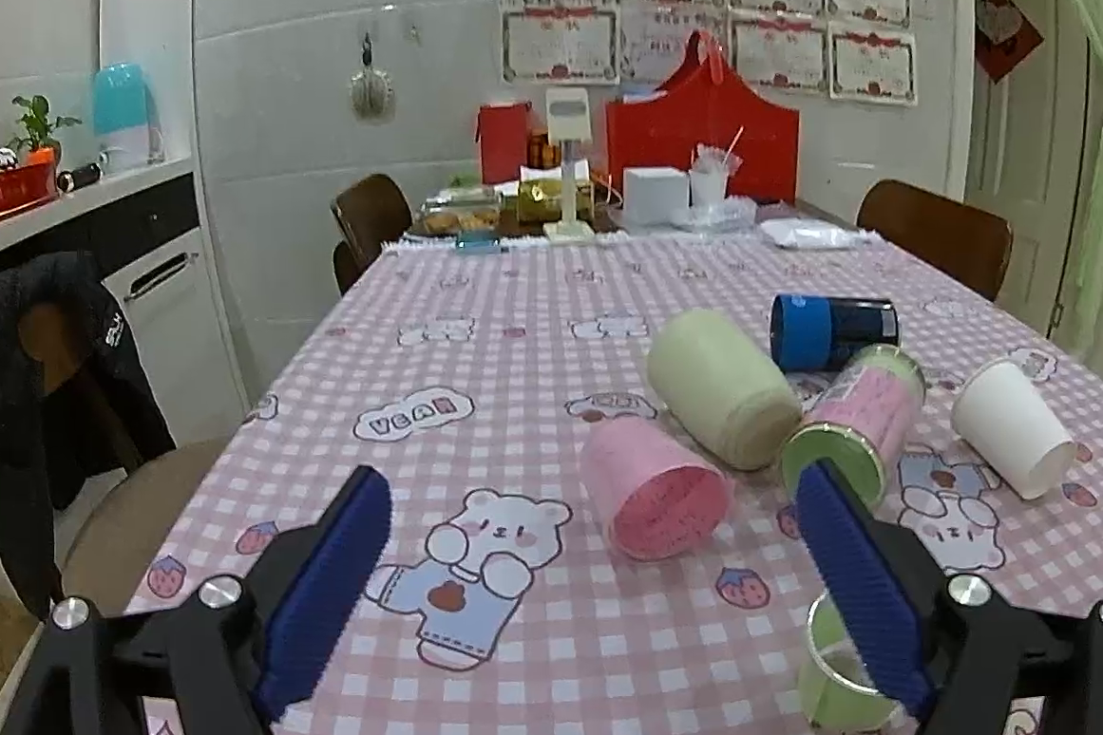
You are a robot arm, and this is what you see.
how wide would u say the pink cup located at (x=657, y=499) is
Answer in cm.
6.2 centimeters
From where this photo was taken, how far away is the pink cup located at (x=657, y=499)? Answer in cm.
28.5 centimeters
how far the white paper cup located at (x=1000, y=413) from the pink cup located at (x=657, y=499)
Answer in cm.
25.2 centimeters
